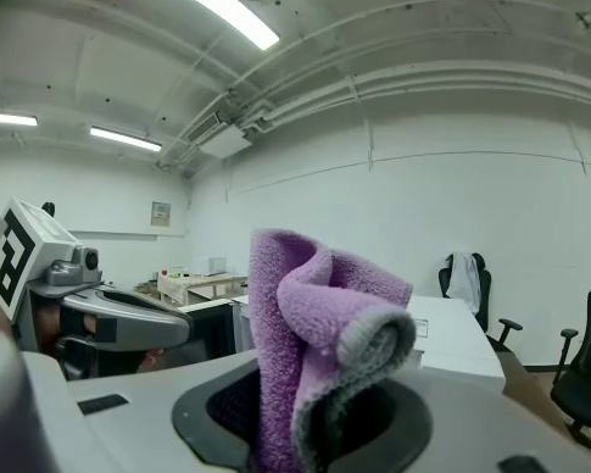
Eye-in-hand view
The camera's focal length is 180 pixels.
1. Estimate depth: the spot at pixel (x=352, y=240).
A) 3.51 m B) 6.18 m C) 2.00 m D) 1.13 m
C
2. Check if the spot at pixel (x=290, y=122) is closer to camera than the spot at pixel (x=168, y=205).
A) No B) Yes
B
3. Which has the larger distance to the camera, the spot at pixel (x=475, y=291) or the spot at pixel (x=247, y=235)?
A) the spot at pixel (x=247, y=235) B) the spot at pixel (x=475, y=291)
A
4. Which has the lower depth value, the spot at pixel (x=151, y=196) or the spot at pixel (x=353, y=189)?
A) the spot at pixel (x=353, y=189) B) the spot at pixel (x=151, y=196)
A
